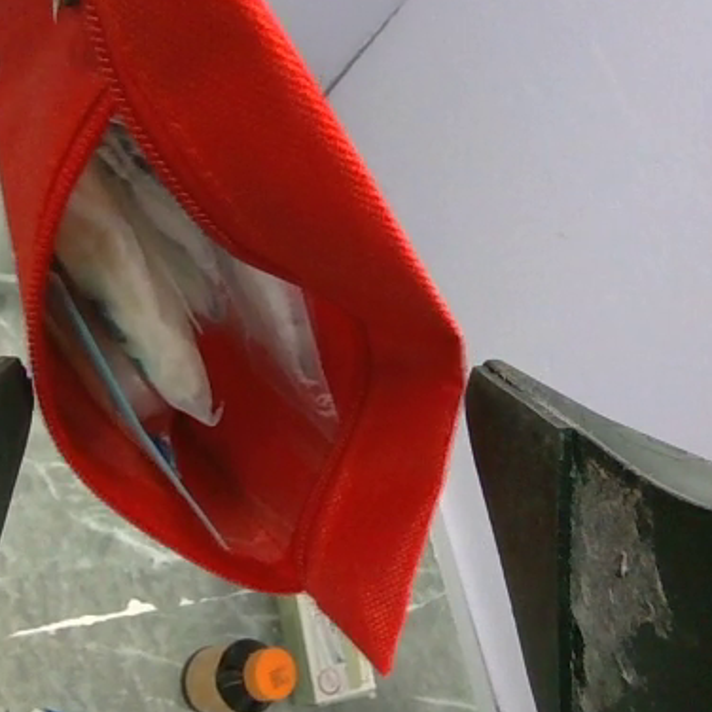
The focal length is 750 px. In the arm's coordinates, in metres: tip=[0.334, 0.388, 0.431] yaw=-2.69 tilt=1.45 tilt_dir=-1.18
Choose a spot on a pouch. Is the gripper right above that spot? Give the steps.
Pouch: at (167, 44)
Spot straight below the gripper: (260, 368)
Error right in the image ≈ -0.041 m
Error up in the image ≈ 0.025 m
Image right, in the arm's axes = (cos(yaw), sin(yaw)) = (cos(-2.69), sin(-2.69)) = (-0.900, -0.436)
Image up, in the arm's axes = (-sin(yaw), cos(yaw)) = (0.436, -0.900)
Move = error right × image right + error up × image up = -0.041 × (-0.900, -0.436) + 0.025 × (0.436, -0.900) = (0.048, -0.005) m
Goal = tip + move = (0.334, 0.388) + (0.048, -0.005) = (0.382, 0.383) m
Length of the move = √(0.048² + (-0.005)²) = 0.048 m
Lined up (within 0.02 m)? 0.048 ≥ 0.02, so no
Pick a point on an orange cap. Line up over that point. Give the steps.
Orange cap: at (271, 673)
Spot straight below the gripper: (260, 368)
Error right in the image ≈ 0.181 m
Error up in the image ≈ -0.028 m
Image right, in the arm's axes = (cos(yaw), sin(yaw)) = (cos(-2.69), sin(-2.69)) = (-0.900, -0.436)
Image up, in the arm's axes = (-sin(yaw), cos(yaw)) = (0.436, -0.900)
Move = error right × image right + error up × image up = 0.181 × (-0.900, -0.436) + (-0.028) × (0.436, -0.900) = (-0.175, -0.054) m
Goal = tip + move = (0.334, 0.388) + (-0.175, -0.054) = (0.159, 0.334) m
Length of the move = √((-0.175)² + (-0.054)²) = 0.183 m
Already lined up (within 0.02 m)? 0.183 ≥ 0.02, so no
